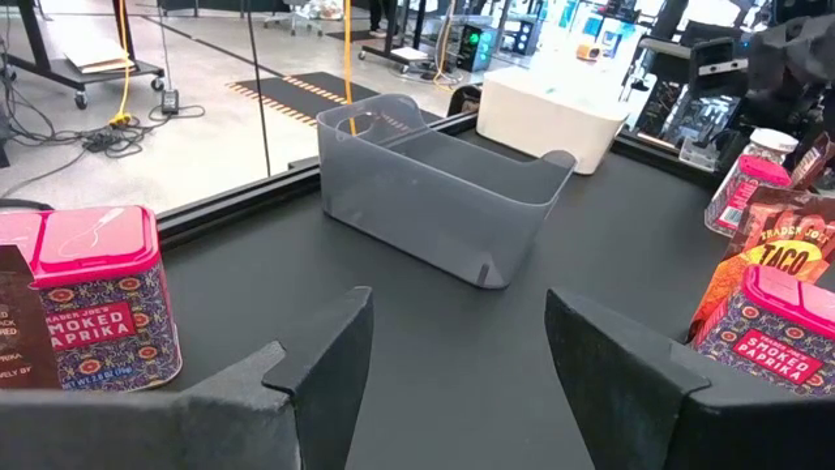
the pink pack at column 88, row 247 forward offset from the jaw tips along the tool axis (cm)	6.1
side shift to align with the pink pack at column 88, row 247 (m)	0.145 left
